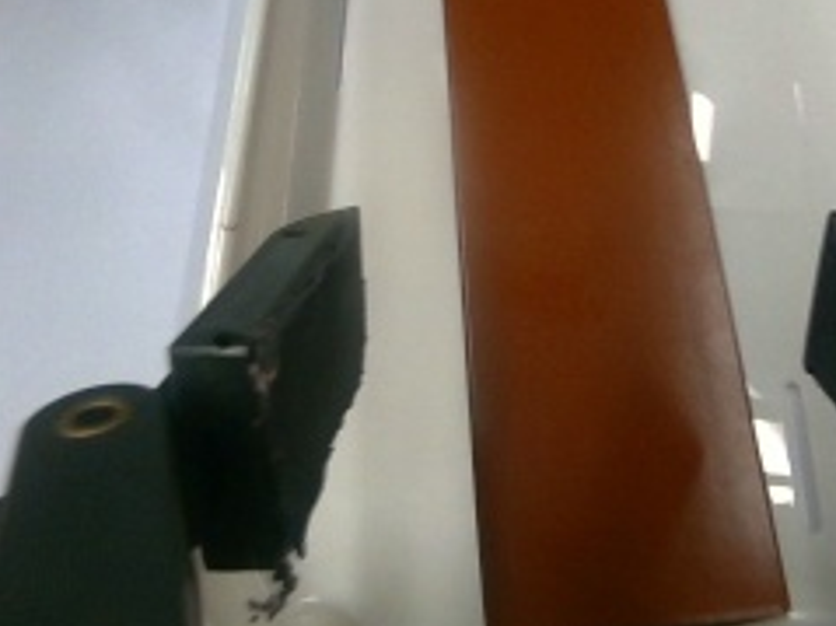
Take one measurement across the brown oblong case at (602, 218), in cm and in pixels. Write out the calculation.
Real span ≈ 4.7 cm
Edge pixels: (460, 230), (708, 210)
Span in the image = √((708 - 460)² + (230 - 210)²) = 249 px
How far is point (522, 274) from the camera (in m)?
0.14
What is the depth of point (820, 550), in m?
0.17
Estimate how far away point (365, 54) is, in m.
0.22
